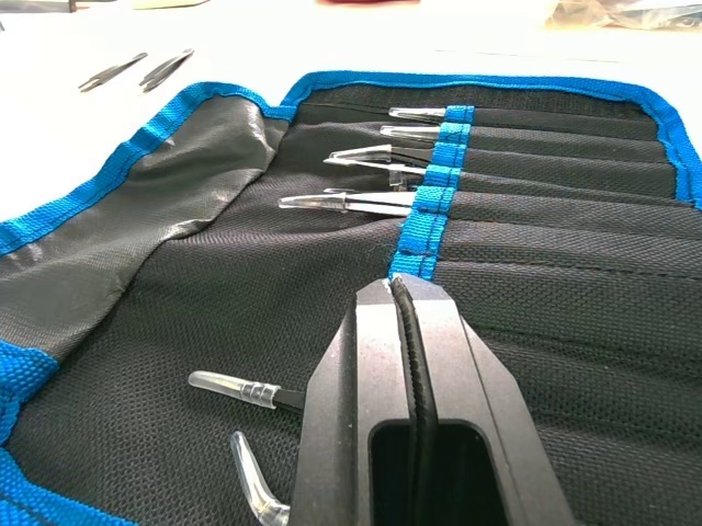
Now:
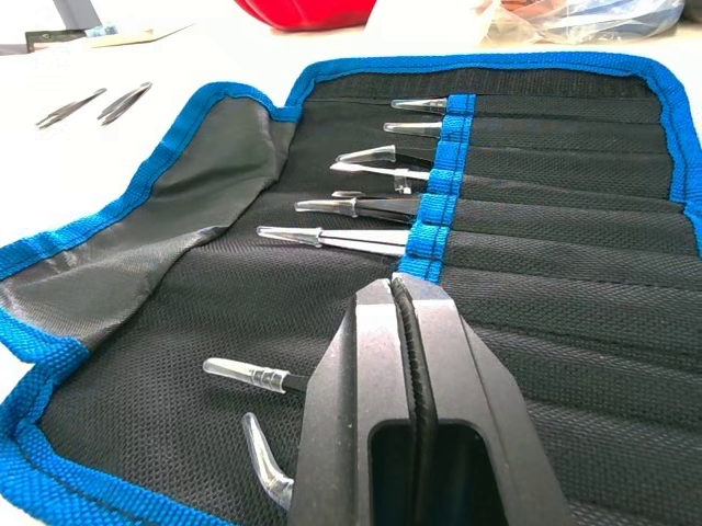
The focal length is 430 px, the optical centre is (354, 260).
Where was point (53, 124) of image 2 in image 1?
[94, 88]
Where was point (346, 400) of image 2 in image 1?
on the gripper
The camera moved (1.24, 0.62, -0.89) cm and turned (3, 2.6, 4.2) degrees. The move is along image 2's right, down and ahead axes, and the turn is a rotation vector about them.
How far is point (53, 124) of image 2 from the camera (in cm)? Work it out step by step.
Same point in image 1: (94, 88)
Lens distortion: too large to triangulate
Estimated depth ≈ 30.5 cm
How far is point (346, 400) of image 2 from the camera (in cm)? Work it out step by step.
Same point in image 1: it moves with the camera, so can't triangulate
Estimated depth ≈ 6.2 cm
